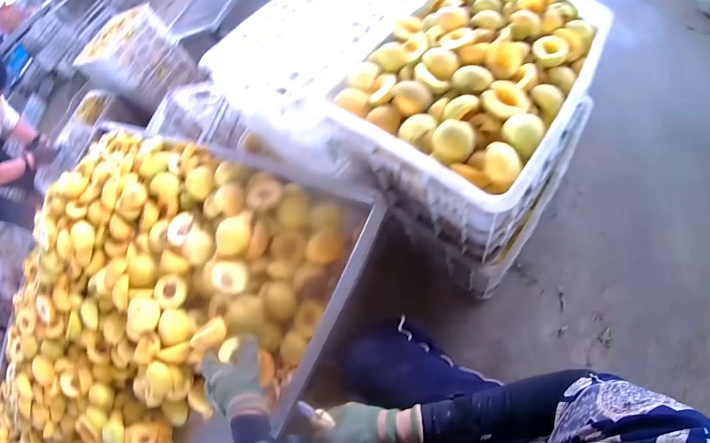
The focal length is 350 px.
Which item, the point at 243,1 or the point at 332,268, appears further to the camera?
the point at 243,1

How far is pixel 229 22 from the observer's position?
5.659ft

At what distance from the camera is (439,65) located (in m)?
0.497

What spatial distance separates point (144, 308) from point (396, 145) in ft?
1.597

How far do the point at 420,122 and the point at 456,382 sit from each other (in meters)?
0.364

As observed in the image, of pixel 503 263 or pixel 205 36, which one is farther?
pixel 205 36

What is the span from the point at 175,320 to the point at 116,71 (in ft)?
4.396

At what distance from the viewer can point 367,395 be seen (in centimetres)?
45.5

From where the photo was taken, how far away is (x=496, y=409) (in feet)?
1.042

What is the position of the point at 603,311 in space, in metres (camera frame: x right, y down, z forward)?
(0.670, 0.239, 0.743)

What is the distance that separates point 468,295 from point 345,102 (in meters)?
0.594

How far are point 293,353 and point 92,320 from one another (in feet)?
1.432

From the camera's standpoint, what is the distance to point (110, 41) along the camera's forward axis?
1161mm

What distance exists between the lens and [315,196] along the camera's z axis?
61.6cm

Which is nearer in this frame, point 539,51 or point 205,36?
point 539,51

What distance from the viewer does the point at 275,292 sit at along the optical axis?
1.738 feet

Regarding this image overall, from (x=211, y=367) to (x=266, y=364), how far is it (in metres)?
0.089

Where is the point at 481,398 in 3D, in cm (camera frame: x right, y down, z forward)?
(14.4, 19.8, 34.0)

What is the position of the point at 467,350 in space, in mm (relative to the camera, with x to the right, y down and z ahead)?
(288, 323, 813)

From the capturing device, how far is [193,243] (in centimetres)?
56.6

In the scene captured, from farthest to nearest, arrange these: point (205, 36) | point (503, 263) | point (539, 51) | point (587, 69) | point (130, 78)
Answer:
point (205, 36) → point (130, 78) → point (503, 263) → point (539, 51) → point (587, 69)

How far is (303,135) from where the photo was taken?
2.128ft

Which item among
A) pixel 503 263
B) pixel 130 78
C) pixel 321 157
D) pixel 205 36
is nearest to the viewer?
pixel 503 263
